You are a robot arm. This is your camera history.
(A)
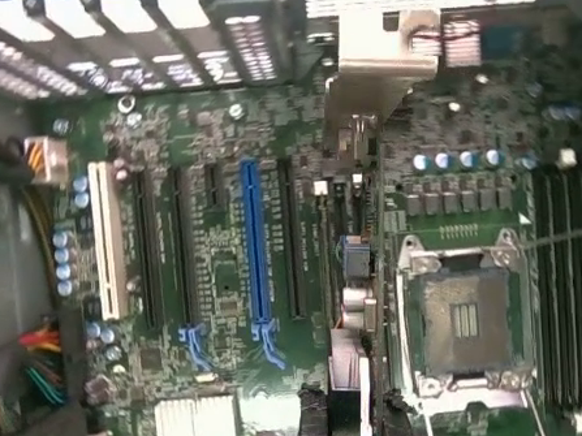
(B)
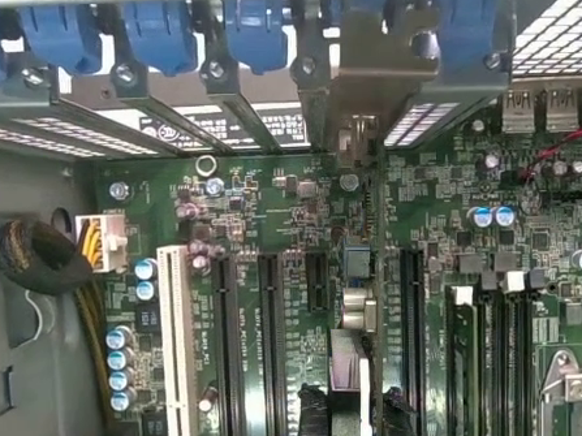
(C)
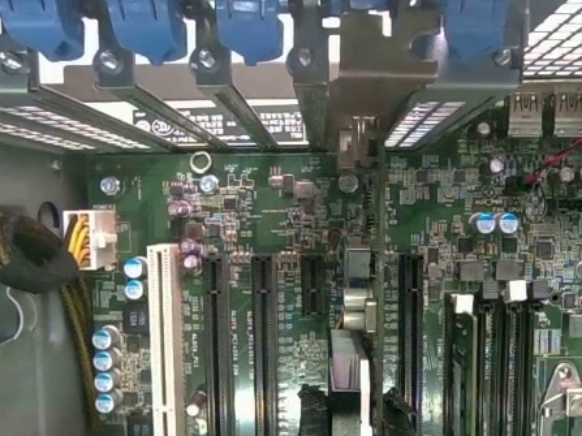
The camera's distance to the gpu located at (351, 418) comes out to 0.128 m.
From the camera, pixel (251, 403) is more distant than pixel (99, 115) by 0.072 m.
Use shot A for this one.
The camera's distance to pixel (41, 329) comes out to 0.271 m.
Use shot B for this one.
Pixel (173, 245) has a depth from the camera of 0.224 m.
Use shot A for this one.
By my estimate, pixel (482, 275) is 0.284 m from the camera.
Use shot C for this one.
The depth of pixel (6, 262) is 0.161 m.
